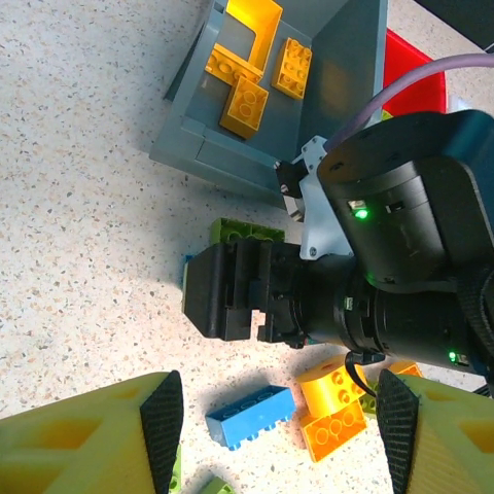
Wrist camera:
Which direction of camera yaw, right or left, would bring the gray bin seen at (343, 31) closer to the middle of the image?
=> right
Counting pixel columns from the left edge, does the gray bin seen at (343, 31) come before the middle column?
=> no
